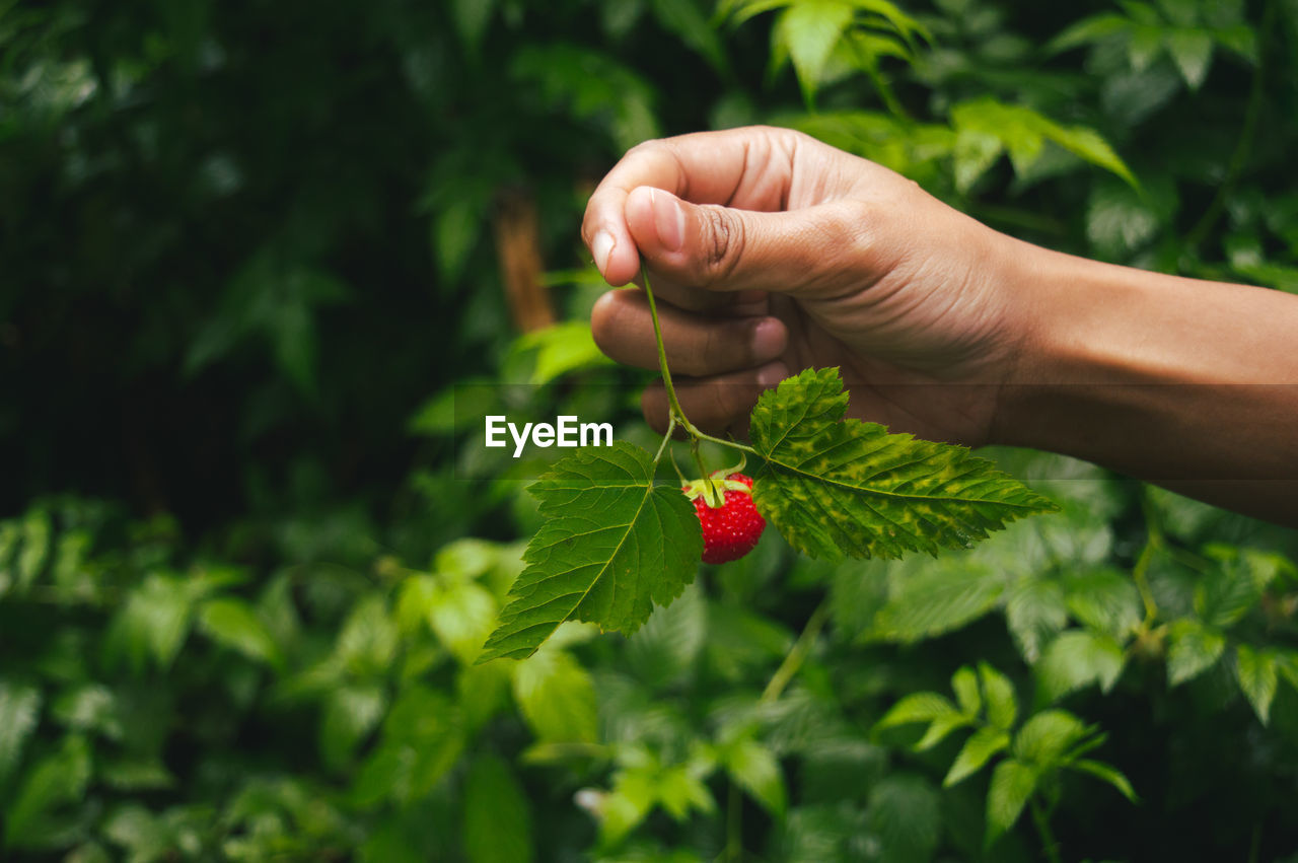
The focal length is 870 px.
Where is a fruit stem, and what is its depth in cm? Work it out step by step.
Position in the image: (668, 384)
Endpoints: (640, 265), (705, 476)
Size in pixels = √((705 - 640)² + (476 - 265)²) = 221 px
True size ≈ 5.5 cm
Distance = focal length × true size / size in pixels = 870 × 5.5 / 221 = 21.7 cm
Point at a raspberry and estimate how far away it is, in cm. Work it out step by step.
Position in the image: (727, 516)
Endpoints: (715, 474), (736, 560)
Size in pixels = √((736 - 715)² + (560 - 474)²) = 89 px
True size ≈ 2.6 cm
Distance = focal length × true size / size in pixels = 870 × 2.6 / 89 = 25.4 cm
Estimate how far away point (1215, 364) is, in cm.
33.1
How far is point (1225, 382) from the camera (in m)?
0.33
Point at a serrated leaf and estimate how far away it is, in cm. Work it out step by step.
Position in the image: (870, 481)
Endpoints: (753, 444), (1052, 509)
Size in pixels = √((1052 - 753)² + (509 - 444)²) = 306 px
True size ≈ 7.5 cm
Distance = focal length × true size / size in pixels = 870 × 7.5 / 306 = 21.3 cm
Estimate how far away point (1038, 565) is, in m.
0.38
